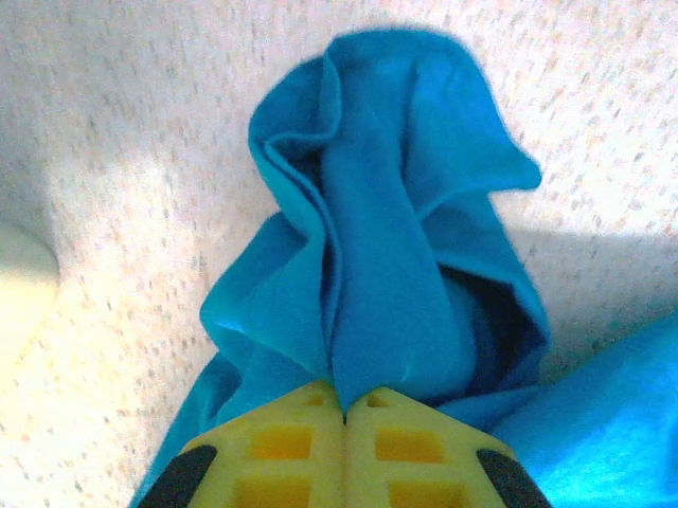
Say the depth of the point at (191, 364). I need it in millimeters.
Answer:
The point at (191, 364) sits about 201 mm away.
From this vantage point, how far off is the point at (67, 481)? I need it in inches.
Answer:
7.7 in, roughly.
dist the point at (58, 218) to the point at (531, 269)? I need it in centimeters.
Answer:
Looks like 24.5 cm.
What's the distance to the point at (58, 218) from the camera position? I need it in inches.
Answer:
The depth is 8.6 in.
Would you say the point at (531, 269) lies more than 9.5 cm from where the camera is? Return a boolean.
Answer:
true
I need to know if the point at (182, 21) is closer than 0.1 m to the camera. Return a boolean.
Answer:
false
